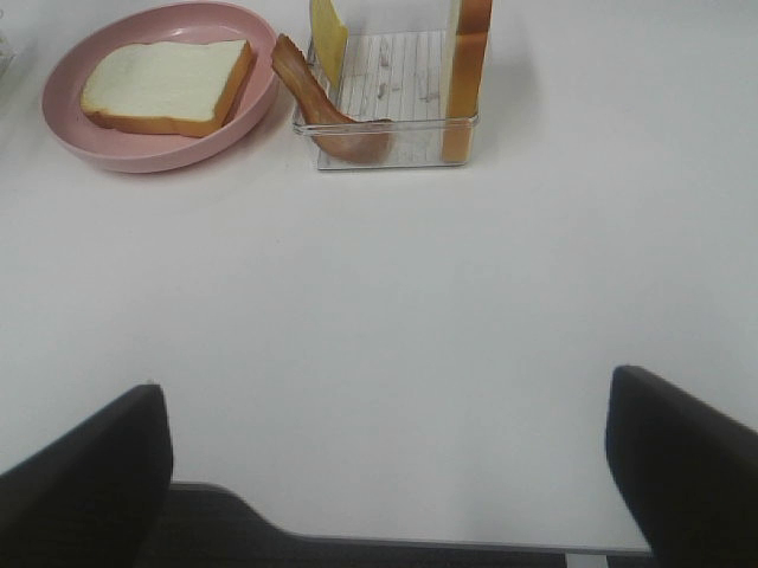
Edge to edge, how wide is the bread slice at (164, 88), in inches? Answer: 5.2 inches, roughly.
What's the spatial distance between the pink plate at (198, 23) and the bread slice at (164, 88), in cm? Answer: Around 11.0 centimetres.
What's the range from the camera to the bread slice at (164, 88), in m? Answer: Around 0.490 metres.
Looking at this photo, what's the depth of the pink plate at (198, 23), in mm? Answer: Roughly 562 millimetres.
